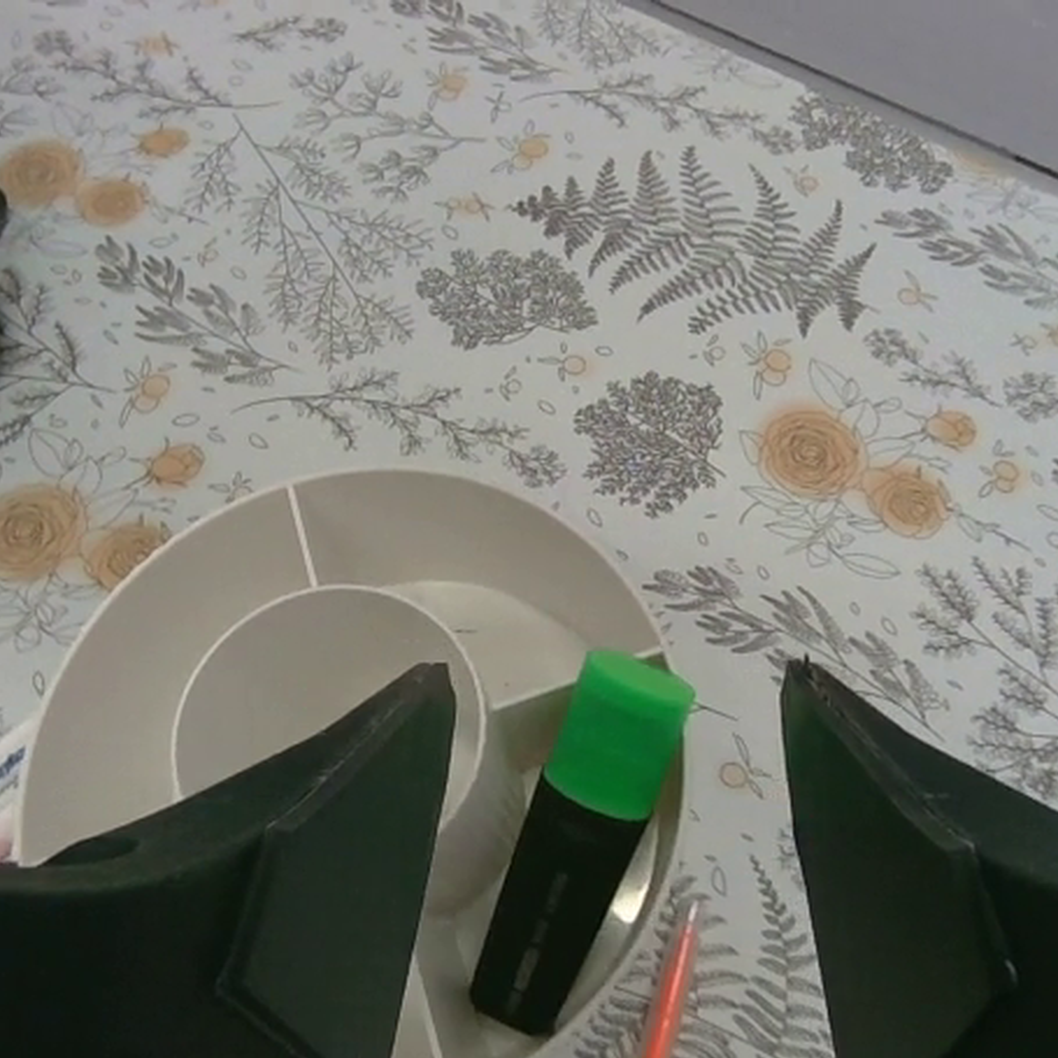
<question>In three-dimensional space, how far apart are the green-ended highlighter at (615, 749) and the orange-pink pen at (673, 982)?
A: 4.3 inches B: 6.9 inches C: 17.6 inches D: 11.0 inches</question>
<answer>A</answer>
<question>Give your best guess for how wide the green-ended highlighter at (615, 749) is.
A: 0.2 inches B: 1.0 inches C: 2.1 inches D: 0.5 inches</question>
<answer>B</answer>
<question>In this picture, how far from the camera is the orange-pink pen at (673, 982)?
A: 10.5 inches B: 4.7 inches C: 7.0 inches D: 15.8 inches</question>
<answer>A</answer>
